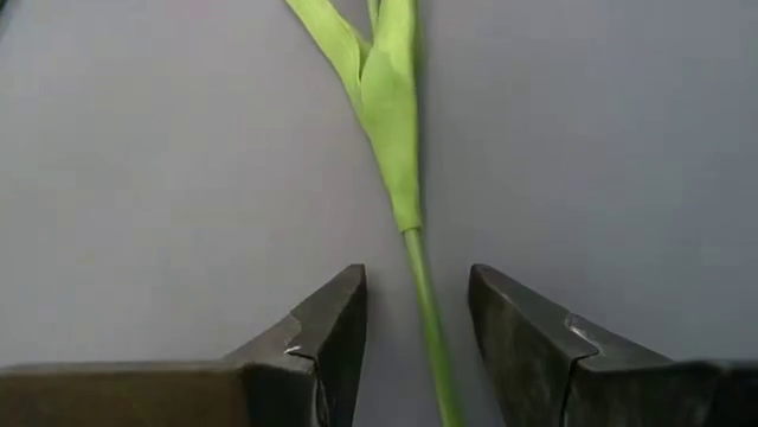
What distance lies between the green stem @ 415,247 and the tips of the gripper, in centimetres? 1.1
